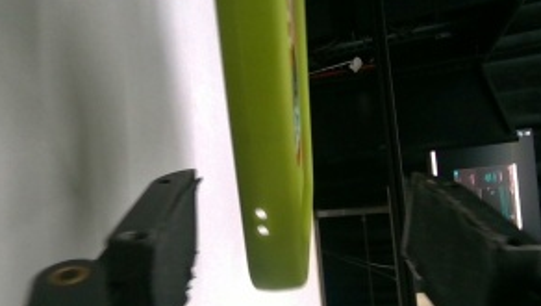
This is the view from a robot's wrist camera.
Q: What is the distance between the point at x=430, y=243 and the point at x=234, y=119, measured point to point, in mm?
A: around 52 millimeters
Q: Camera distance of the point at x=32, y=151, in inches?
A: around 4.9 inches
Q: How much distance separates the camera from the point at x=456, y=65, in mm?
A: around 1213 millimeters
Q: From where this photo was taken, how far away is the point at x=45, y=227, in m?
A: around 0.126 meters
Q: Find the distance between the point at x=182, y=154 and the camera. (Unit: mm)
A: around 213 millimeters
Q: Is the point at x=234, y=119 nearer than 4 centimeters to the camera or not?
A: no
